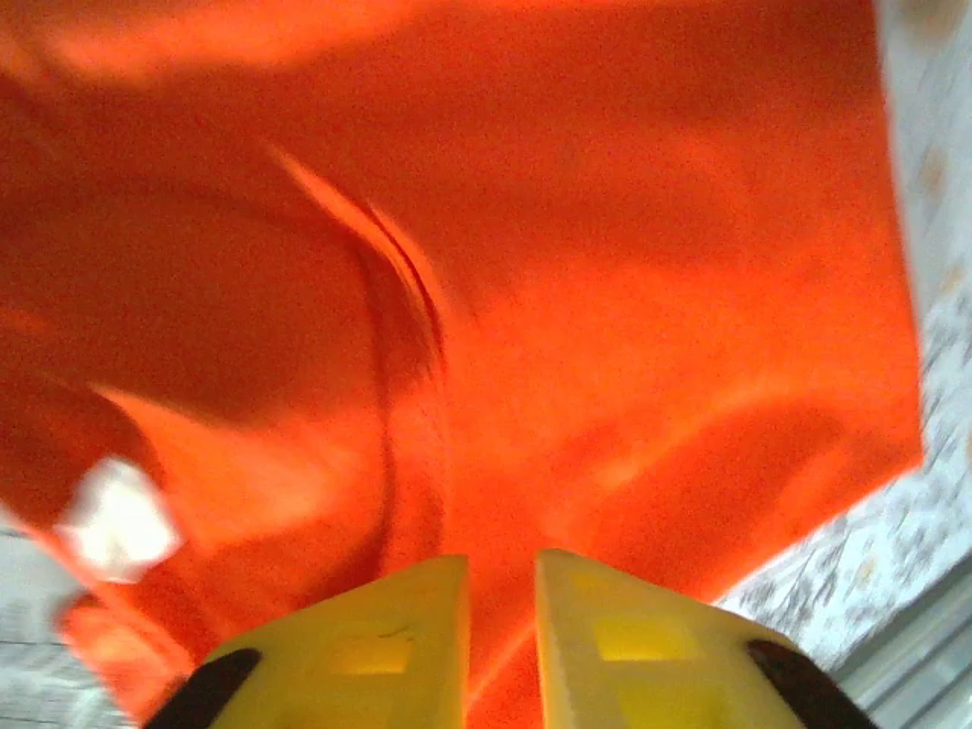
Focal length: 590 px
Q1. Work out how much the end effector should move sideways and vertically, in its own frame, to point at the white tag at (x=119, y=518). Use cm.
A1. Left 9 cm / down 2 cm.

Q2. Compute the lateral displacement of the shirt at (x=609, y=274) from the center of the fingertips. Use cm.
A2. Right 3 cm.

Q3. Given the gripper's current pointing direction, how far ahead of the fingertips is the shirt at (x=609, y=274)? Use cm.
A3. Approx. 9 cm.

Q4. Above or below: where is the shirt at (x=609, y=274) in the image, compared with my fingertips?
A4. Above.

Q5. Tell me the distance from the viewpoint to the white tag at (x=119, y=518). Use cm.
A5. Approx. 14 cm.

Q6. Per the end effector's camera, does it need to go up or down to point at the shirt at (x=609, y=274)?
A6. Up.

